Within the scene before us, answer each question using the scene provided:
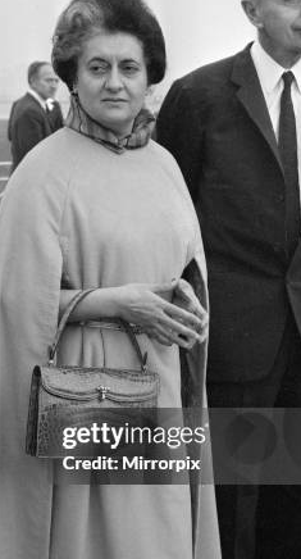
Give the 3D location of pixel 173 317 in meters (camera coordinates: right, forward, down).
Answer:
(0.04, 2.96, 0.07)

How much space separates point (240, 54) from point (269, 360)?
2.28ft

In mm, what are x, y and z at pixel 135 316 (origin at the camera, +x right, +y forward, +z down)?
(-28, 2913, 68)

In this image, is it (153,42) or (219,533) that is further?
(219,533)

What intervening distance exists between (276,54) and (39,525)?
1.21 meters

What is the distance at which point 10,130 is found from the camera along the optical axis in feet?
37.7

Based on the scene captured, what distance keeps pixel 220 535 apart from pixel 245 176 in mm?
830

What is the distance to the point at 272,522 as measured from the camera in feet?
12.1

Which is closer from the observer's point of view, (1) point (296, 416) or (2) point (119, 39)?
(2) point (119, 39)

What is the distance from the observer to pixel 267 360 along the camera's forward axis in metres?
3.51

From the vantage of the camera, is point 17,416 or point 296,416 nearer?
point 17,416

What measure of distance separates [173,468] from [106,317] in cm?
33

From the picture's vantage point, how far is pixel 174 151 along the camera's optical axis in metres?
3.52

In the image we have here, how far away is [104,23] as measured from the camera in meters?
2.97

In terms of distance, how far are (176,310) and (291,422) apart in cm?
79

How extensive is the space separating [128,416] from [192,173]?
2.52 feet

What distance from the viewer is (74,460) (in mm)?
2920

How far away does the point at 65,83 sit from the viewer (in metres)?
3.06

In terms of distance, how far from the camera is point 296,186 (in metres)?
3.48

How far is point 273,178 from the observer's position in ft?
11.3

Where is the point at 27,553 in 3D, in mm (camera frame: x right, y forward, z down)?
(-234, 2980, 520)
